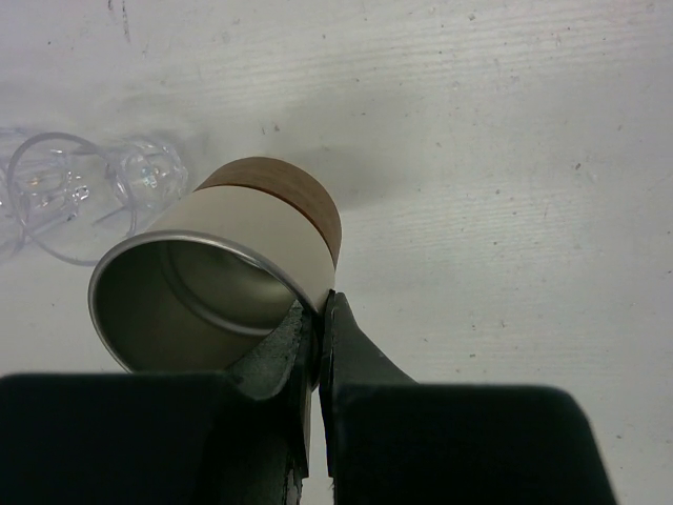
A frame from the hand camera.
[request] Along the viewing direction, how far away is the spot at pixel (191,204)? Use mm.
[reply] approximately 126 mm
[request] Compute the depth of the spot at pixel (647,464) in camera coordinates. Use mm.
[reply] approximately 289 mm
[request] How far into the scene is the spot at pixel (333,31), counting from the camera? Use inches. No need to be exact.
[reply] approximately 8 in
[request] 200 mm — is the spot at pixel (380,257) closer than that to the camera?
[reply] no
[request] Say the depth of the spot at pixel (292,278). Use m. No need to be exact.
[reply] approximately 0.11 m
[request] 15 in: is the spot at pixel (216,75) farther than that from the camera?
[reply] no
